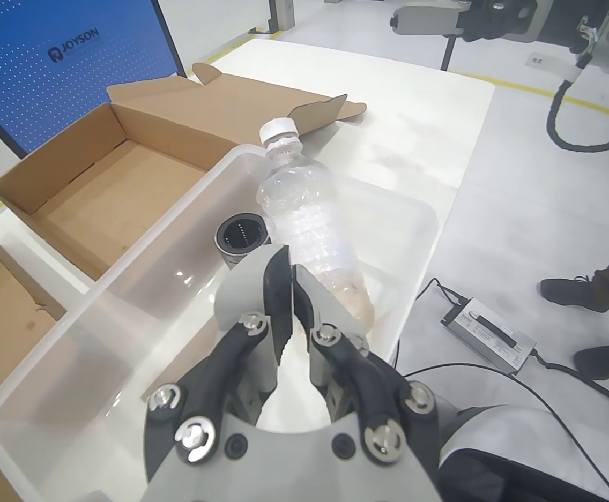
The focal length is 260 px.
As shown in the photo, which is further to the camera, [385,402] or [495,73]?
[495,73]

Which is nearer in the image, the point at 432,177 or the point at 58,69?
the point at 432,177

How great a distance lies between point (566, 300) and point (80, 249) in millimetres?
1429

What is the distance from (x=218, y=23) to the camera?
2341 millimetres

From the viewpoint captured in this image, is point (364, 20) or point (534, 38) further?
point (364, 20)

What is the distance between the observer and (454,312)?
3.132ft

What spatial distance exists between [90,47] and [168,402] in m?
2.573

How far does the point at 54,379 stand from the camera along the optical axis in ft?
0.523

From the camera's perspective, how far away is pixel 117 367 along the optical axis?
205 mm

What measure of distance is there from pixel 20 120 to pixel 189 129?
2123mm

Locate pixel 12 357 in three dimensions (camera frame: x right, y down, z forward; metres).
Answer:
(-0.319, 0.114, 0.234)

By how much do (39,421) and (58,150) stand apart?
0.388 m

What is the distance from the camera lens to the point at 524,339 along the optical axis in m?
0.848

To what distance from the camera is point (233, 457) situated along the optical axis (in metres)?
0.055

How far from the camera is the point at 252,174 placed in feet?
0.910

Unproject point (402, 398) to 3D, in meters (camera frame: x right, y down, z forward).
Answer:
(0.028, 0.042, 0.071)

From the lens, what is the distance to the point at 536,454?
48.0cm

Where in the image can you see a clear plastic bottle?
(304, 223)

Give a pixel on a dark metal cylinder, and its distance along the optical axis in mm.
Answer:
[240, 236], 244 mm
